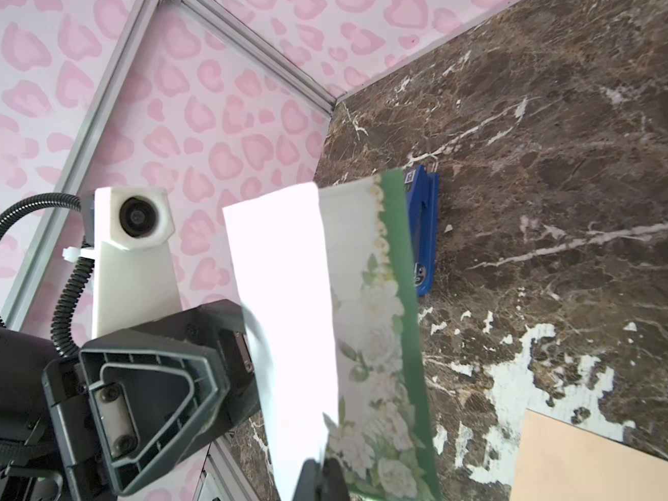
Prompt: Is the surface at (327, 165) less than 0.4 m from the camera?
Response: No.

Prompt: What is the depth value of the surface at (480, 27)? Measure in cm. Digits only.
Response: 48

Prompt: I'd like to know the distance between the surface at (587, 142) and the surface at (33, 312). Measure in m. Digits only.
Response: 0.77

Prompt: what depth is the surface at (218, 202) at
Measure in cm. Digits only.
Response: 70

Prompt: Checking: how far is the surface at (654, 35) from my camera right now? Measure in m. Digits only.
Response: 0.31

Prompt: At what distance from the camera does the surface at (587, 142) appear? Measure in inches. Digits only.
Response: 13

